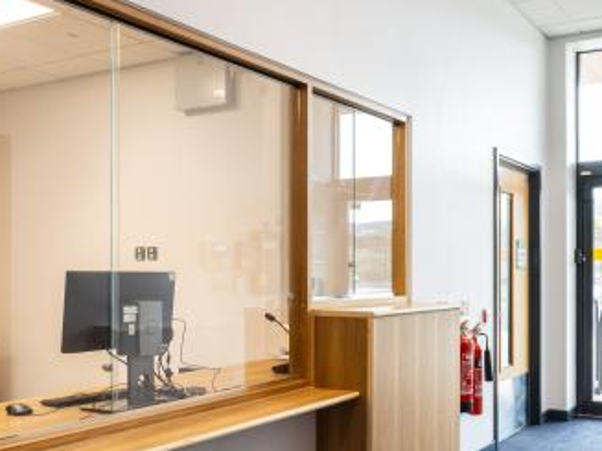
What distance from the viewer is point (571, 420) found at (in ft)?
20.3

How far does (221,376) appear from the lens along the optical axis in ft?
10.3

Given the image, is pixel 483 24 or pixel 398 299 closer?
pixel 398 299

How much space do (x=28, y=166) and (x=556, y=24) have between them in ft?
15.3

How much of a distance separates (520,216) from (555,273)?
1.94 ft

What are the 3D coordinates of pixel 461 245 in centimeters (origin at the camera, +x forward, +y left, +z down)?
(473, -101, 13)

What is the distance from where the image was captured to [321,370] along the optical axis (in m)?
3.30

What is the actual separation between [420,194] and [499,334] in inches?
68.8

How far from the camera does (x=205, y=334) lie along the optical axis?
3.15m

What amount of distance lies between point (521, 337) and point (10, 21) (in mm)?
4698

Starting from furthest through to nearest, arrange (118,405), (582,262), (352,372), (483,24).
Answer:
(582,262) → (483,24) → (352,372) → (118,405)

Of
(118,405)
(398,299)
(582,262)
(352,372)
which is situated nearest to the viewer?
(118,405)

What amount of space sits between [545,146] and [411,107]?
2.61 metres

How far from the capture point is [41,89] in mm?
3085

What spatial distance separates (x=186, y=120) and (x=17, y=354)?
125cm

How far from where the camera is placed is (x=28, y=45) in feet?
8.99

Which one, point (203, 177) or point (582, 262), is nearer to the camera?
point (203, 177)

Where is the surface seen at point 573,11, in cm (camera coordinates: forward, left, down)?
(585, -209, -162)

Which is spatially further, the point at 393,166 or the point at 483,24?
the point at 483,24

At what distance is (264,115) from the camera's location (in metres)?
3.33

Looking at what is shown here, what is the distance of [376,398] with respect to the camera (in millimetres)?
3174

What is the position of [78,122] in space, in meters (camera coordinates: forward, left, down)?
(3.22, 0.92, -0.42)

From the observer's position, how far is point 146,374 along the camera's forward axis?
276cm
